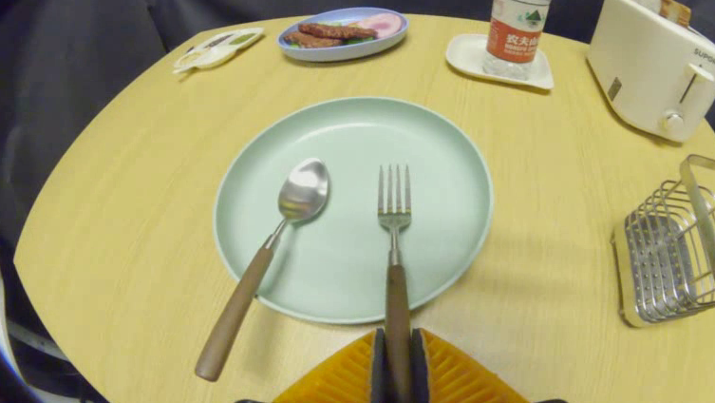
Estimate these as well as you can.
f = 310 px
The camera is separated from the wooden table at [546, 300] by 164 mm.
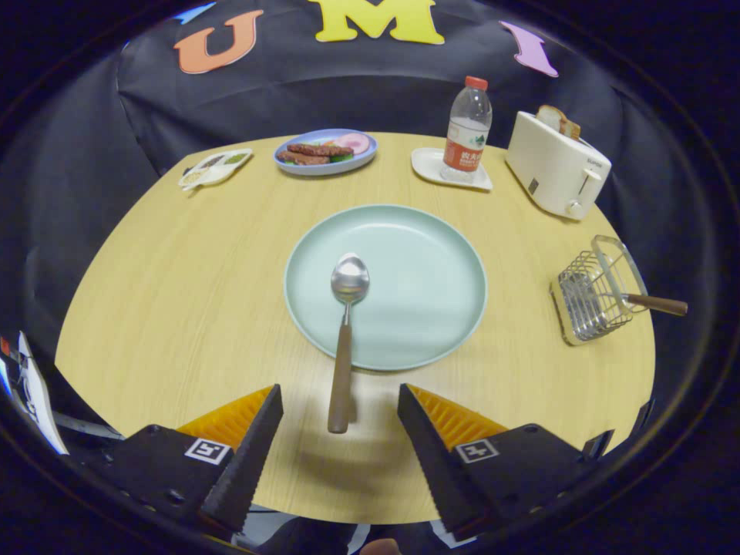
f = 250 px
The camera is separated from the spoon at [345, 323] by 214 mm.
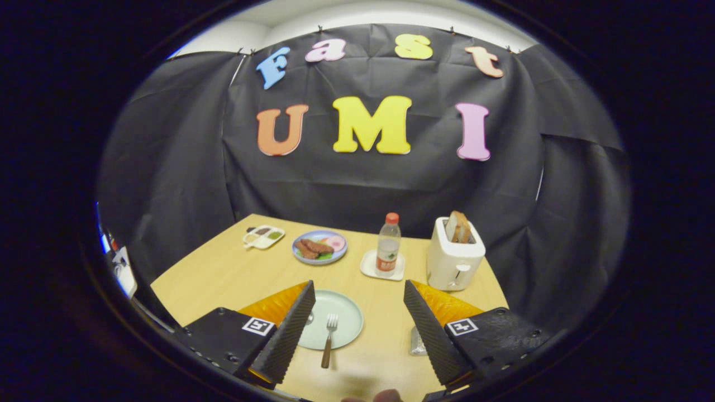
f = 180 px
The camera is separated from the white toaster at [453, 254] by 374 mm.
